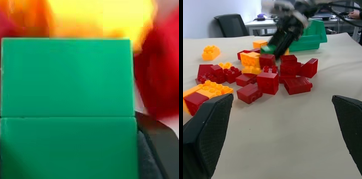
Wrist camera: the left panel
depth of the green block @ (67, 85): 8 centimeters
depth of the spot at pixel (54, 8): 10 centimeters
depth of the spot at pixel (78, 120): 8 centimeters
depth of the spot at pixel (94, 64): 8 centimeters
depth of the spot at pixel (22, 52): 8 centimeters
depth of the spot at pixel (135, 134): 8 centimeters
